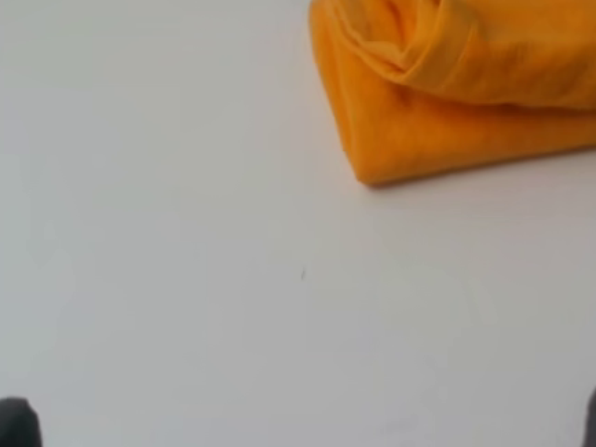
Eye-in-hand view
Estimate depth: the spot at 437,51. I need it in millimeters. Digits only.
436
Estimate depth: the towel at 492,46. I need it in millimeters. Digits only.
441
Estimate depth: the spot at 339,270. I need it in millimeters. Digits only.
446
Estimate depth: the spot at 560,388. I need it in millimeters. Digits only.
399
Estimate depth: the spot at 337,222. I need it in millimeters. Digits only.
466
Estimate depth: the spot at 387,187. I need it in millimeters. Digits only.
481
